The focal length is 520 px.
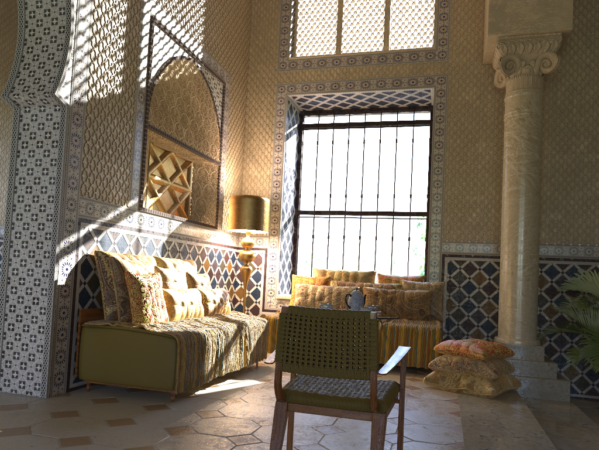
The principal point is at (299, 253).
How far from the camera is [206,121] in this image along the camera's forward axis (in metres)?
8.74

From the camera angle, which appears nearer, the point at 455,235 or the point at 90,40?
the point at 90,40

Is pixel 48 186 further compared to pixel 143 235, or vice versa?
pixel 143 235

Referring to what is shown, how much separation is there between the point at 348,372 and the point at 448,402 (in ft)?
11.6

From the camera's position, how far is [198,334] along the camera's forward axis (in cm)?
588

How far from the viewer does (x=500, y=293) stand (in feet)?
27.1

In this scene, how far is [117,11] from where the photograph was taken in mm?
6339

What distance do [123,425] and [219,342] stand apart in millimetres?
1847

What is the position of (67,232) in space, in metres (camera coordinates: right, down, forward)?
(-2.53, -0.23, 5.64)

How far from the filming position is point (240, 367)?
695 cm

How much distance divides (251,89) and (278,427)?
8389 mm

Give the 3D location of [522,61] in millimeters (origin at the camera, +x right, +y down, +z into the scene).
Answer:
(3516, -3030, 8181)

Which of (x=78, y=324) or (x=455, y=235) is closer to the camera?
(x=78, y=324)

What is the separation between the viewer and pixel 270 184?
1020 centimetres

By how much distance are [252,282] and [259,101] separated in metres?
3.60

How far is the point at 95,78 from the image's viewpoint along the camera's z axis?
19.7ft

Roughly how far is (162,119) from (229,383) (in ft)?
12.5

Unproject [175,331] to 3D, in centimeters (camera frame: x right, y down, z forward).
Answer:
(-136, 84, 565)

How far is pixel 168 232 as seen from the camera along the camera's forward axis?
25.2ft

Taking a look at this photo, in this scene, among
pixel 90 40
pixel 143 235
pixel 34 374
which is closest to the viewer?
pixel 34 374

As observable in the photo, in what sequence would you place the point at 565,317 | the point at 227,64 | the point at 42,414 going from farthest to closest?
the point at 227,64 > the point at 565,317 > the point at 42,414

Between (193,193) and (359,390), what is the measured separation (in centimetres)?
617

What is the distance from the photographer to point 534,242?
8049 millimetres
